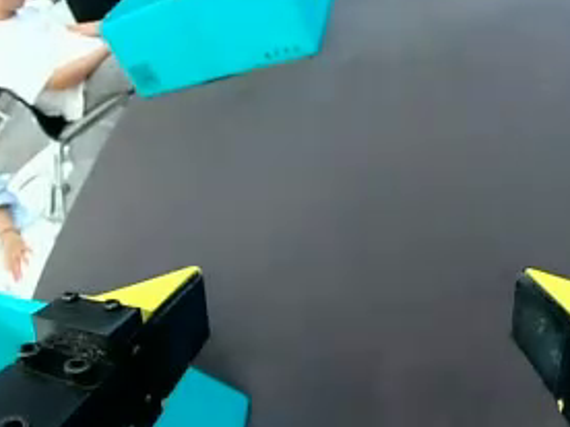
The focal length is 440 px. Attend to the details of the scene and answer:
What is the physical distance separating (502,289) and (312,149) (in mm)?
232

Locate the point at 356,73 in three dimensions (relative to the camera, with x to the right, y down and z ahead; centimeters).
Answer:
(8.0, -15.9, 47.4)

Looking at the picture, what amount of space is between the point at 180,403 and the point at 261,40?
43.8 cm

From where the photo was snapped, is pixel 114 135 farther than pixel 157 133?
Yes

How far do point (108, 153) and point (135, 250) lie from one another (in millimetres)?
217

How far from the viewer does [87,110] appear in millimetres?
1496

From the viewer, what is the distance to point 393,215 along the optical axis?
344 millimetres

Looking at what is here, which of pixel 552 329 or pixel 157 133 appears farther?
pixel 157 133

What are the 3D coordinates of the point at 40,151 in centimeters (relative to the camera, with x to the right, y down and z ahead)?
(-176.6, -33.1, 276.8)

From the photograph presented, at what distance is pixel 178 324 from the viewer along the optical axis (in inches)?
4.20

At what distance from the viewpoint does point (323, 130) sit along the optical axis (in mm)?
439

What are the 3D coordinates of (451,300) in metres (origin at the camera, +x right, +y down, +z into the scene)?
(0.110, 0.064, 0.283)

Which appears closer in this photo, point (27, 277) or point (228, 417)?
point (228, 417)

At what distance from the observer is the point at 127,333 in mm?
84

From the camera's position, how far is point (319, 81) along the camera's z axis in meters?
0.49

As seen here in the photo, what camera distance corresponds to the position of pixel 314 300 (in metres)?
0.33

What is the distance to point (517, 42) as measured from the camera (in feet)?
1.29

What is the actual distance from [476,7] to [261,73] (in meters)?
0.29

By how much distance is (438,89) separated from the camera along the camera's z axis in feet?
1.32

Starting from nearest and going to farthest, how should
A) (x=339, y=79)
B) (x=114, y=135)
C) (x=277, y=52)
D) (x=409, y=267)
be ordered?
(x=409, y=267) → (x=339, y=79) → (x=277, y=52) → (x=114, y=135)

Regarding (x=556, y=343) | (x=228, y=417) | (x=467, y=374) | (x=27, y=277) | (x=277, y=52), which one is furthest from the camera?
(x=27, y=277)

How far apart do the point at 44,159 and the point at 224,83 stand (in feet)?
7.91

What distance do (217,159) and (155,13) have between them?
0.22 meters
